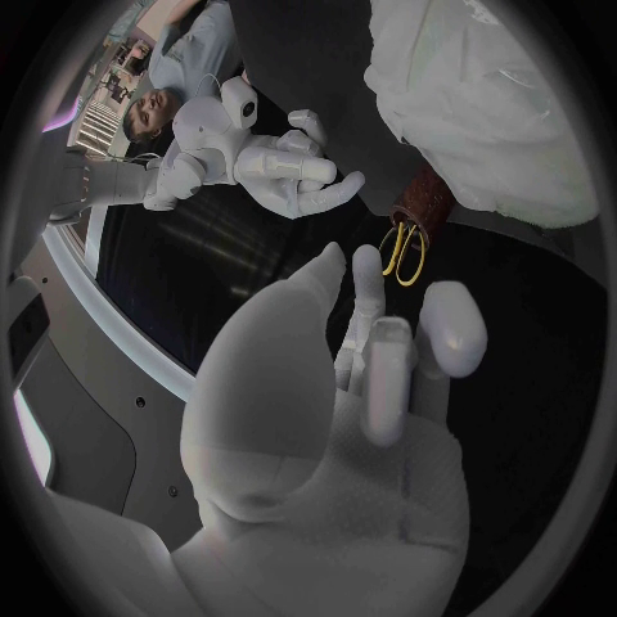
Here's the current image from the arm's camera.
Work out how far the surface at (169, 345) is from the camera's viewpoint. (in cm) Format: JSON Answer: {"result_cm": 112}
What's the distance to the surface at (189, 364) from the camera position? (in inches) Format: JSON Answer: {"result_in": 47}
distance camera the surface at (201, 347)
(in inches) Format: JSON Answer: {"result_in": 45}
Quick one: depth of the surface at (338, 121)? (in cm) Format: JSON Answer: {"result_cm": 31}
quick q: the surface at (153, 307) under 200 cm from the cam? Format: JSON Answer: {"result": true}
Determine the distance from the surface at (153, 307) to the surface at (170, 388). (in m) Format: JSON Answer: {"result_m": 0.51}
